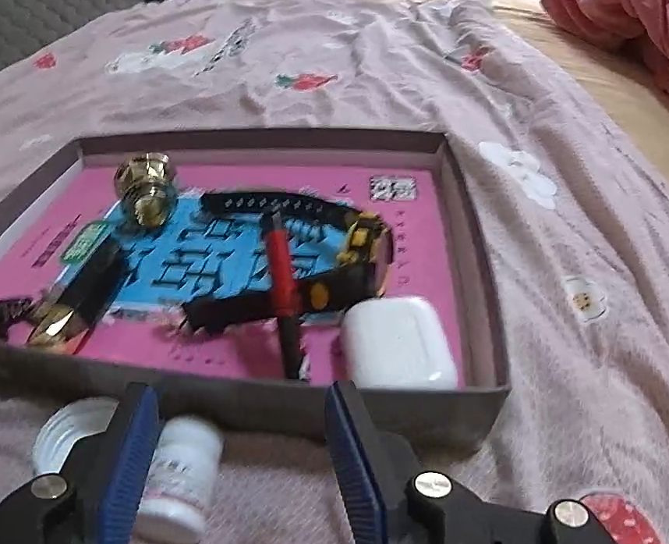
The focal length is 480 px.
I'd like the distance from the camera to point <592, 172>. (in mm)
That's 339mm.
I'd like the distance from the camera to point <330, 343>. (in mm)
That's 218mm.
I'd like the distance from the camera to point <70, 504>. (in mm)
That's 66mm.
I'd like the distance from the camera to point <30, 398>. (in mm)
That's 189mm.
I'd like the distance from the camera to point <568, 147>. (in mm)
That's 373mm.
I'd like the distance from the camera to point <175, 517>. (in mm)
That's 142mm.
